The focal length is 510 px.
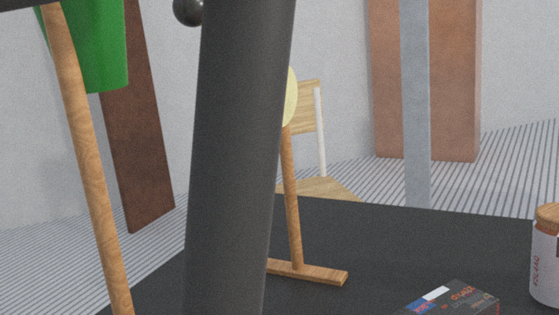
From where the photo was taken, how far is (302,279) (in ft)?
2.676

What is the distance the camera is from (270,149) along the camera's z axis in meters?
0.316

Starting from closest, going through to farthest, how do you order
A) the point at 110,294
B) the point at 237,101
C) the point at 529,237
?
1. the point at 237,101
2. the point at 110,294
3. the point at 529,237

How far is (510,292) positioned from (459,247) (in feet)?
0.469

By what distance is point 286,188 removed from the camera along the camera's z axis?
781 millimetres

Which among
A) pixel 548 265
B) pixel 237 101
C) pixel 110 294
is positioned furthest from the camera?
pixel 548 265

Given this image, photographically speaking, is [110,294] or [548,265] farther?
[548,265]

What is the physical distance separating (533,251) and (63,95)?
24.03 inches

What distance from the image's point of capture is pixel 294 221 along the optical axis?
0.796 m

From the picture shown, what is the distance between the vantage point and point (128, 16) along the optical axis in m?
2.698

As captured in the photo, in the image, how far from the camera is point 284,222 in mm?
1031

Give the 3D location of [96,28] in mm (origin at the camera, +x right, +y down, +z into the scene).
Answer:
(-150, -105, 417)

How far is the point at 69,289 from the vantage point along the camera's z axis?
91.34 inches

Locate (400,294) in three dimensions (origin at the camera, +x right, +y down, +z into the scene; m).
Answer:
(0.177, 0.201, 0.751)

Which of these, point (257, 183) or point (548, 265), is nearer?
point (257, 183)

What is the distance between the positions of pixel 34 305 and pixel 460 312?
7.001ft

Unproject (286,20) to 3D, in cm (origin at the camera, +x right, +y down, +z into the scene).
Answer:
(0.4, -8.1, 30.2)

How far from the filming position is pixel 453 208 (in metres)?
2.706

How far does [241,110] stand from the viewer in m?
0.300

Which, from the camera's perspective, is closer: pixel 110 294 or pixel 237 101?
pixel 237 101

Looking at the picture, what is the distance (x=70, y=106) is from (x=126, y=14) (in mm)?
2454

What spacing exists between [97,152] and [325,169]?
1631 millimetres

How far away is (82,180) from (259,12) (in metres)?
0.245
